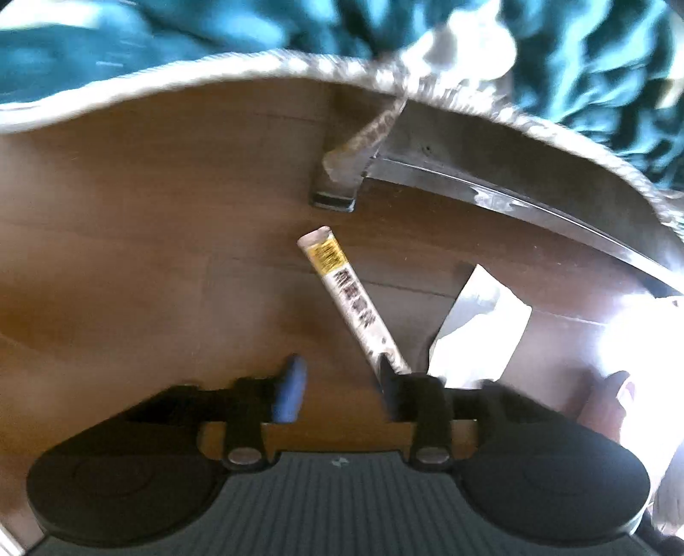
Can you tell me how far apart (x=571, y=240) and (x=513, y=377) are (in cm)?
18.0

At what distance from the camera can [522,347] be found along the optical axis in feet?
0.979

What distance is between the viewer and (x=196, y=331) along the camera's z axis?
261 millimetres

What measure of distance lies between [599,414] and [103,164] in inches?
27.44

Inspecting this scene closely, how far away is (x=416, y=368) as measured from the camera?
286 mm

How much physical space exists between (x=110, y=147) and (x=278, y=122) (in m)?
0.182

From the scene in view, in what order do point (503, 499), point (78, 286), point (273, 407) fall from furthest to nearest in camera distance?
point (78, 286), point (273, 407), point (503, 499)

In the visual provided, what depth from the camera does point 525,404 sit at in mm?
72

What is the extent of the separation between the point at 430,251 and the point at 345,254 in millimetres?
80

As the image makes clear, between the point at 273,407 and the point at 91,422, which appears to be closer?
the point at 273,407

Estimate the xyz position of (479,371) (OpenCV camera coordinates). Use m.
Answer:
(0.142, 0.088, 0.292)

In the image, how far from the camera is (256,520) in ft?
0.145

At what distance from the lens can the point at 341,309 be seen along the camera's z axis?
0.909ft

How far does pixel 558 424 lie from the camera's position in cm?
6.0

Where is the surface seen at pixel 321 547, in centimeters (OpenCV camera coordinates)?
(-0.3, 4.3, 3.9)

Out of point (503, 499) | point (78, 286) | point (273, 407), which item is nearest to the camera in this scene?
point (503, 499)

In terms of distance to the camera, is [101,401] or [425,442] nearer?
[425,442]

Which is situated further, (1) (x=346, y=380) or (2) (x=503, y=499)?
(1) (x=346, y=380)

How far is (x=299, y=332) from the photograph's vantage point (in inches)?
10.73

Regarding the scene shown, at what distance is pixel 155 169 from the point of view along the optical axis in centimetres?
25.6

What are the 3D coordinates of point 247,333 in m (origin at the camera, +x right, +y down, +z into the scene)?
(-0.078, 0.043, 0.267)

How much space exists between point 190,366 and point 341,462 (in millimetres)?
244

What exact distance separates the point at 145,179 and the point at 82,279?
11.8 centimetres
